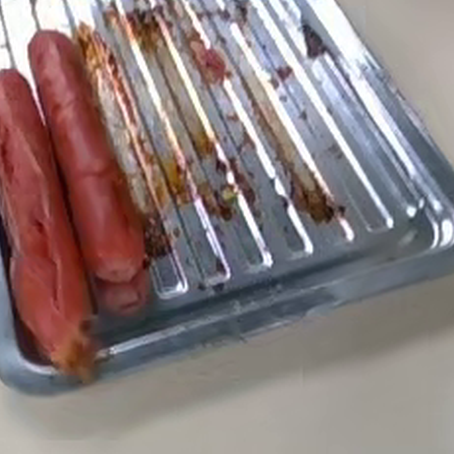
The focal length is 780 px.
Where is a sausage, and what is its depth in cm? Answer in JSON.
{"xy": [48, 270], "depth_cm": 21.3}
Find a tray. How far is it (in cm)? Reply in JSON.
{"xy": [297, 193], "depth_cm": 25.3}
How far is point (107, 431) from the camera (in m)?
0.213
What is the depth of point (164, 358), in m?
0.212
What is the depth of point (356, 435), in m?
0.205
